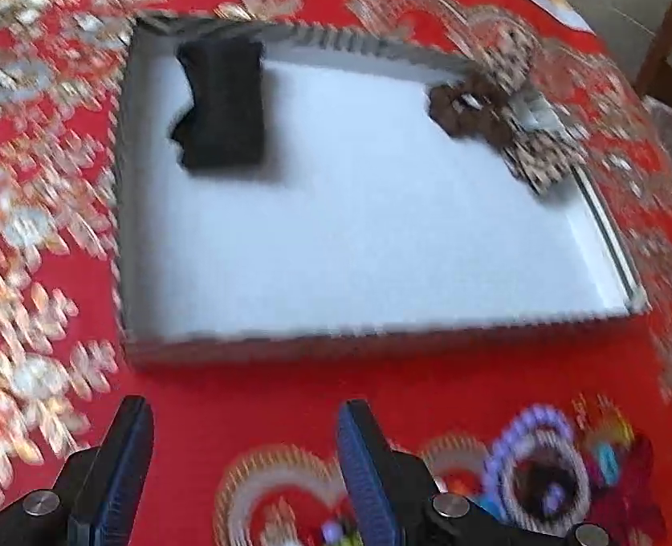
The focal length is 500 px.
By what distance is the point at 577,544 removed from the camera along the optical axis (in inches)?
2.77

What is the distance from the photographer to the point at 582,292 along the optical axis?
327 mm

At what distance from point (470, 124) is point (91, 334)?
29.7cm

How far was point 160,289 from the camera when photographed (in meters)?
0.220

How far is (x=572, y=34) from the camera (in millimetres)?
530

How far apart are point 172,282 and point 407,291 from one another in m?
0.125

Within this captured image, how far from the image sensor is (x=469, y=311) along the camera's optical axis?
279 millimetres

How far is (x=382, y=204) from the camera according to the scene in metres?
0.297

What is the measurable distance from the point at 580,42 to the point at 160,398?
622mm

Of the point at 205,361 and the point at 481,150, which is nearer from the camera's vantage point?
the point at 205,361

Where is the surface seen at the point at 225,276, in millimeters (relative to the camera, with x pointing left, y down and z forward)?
(54, 2, 236)

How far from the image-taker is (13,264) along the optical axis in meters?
0.203

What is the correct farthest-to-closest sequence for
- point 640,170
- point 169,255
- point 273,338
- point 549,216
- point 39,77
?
point 640,170 > point 549,216 > point 39,77 > point 169,255 > point 273,338

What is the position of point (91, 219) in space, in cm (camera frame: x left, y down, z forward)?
(12.3, -2.9, 22.9)

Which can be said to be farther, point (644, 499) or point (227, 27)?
point (227, 27)

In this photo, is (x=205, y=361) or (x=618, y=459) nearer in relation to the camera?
(x=205, y=361)

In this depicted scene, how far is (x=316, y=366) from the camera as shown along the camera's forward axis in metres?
0.233

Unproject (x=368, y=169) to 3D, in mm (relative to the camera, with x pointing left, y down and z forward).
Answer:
(-22, -65, 307)

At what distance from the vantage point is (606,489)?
236 mm

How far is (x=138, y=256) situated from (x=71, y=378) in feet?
0.217

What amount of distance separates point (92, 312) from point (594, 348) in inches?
12.21

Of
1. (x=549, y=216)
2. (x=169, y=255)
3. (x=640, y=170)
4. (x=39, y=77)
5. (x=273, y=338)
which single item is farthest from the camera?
(x=640, y=170)

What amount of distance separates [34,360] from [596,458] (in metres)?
0.318
